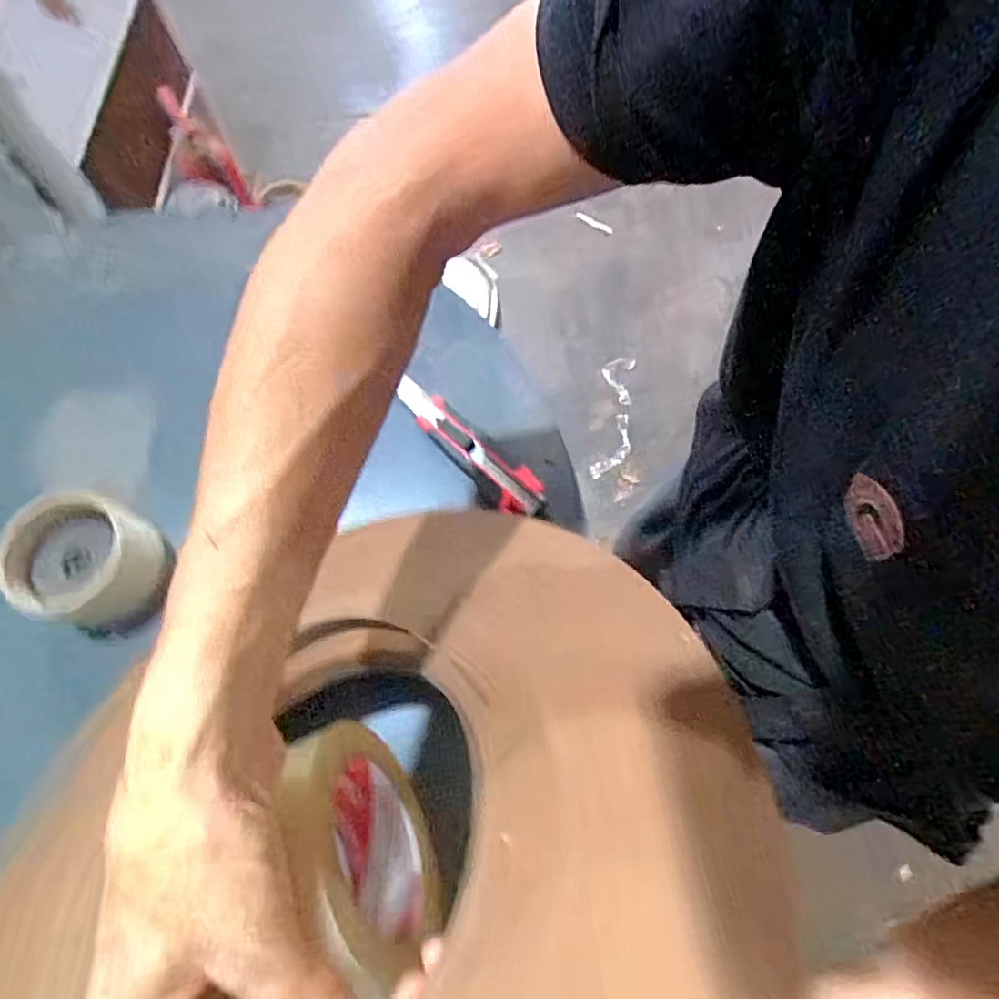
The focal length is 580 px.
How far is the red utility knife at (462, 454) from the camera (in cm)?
46.2
